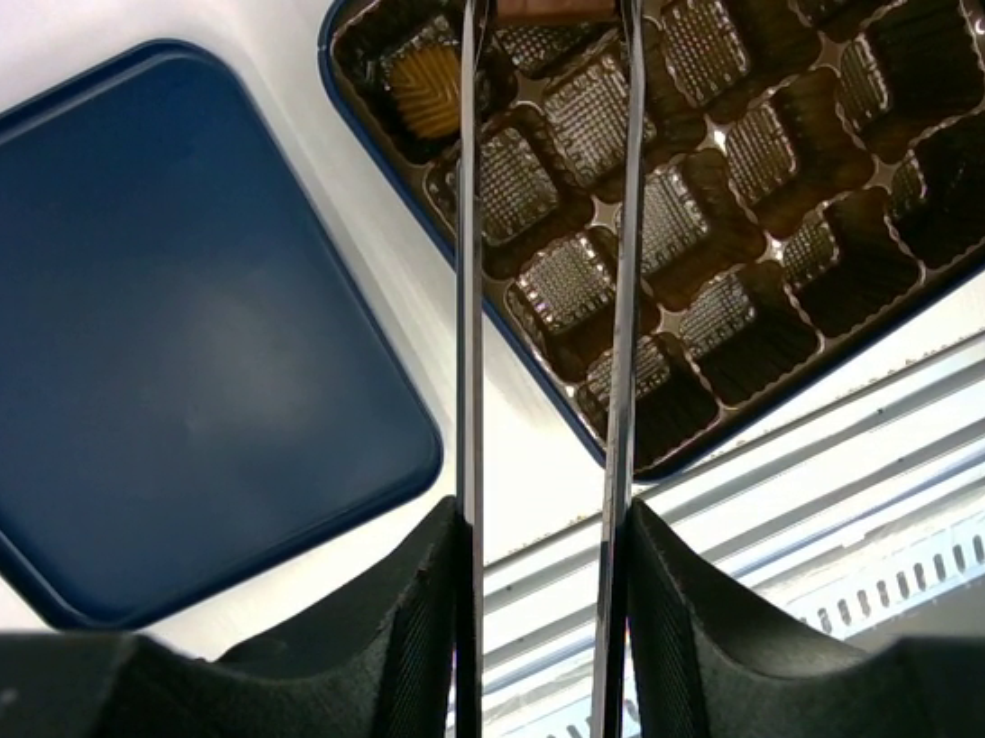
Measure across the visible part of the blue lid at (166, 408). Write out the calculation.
True span ≈ 19.2 cm
Opposite edges: (18, 110), (250, 575)
Span in pixels = √((250 - 18)² + (575 - 110)²) = 520 px
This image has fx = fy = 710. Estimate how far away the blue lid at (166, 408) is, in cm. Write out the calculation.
Distance from the camera = focal length · true span / span in pixels = 710 · 19.2 / 520 = 26.2 cm
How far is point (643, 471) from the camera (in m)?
0.26
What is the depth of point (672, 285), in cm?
26.0
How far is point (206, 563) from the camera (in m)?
0.31
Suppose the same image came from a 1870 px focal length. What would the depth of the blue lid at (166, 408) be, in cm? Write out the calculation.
Distance from the camera = focal length · true span / span in pixels = 1870 · 19.2 / 520 = 69.0 cm
